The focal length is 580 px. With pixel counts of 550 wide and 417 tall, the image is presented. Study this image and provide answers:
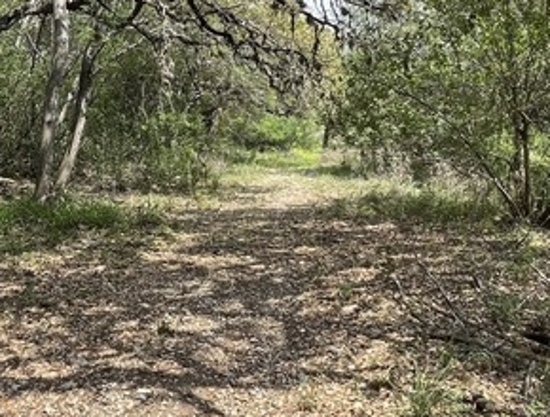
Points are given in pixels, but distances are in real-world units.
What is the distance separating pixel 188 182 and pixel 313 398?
27.9ft

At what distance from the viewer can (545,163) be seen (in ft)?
24.4

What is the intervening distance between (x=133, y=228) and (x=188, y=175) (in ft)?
12.4

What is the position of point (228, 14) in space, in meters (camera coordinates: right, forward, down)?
(-0.51, 6.09, -2.15)

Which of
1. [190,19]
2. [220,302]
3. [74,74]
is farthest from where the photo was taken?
[74,74]

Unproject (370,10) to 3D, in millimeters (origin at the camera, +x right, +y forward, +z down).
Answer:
(1073, 6255, -2236)

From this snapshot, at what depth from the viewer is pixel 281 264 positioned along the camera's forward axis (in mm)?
6498

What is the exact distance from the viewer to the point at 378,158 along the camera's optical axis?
12.2m

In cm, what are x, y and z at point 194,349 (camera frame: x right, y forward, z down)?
(-57, 421, 96)

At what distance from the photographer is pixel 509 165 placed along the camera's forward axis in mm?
7633

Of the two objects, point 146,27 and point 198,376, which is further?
point 146,27

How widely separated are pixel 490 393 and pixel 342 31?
4207 millimetres

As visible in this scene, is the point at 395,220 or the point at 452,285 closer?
the point at 452,285

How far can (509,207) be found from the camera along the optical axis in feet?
25.5

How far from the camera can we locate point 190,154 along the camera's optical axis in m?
11.4

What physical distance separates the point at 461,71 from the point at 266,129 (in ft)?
51.6

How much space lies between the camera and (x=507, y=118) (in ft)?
24.0

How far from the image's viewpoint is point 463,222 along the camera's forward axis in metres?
8.01

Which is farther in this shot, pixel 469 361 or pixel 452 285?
pixel 452 285

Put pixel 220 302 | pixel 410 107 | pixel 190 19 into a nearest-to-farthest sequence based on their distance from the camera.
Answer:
1. pixel 220 302
2. pixel 190 19
3. pixel 410 107

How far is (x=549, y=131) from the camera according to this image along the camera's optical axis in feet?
23.0

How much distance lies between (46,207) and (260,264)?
3264mm

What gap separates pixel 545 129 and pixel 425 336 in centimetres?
401
